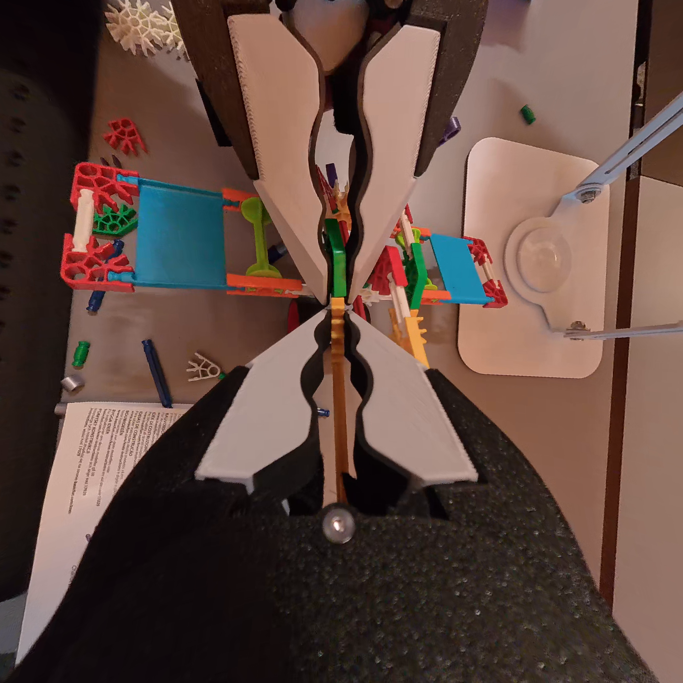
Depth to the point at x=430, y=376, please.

9.2 centimeters

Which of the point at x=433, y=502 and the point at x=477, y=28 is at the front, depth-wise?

the point at x=433, y=502

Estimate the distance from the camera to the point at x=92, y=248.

12.2 centimeters

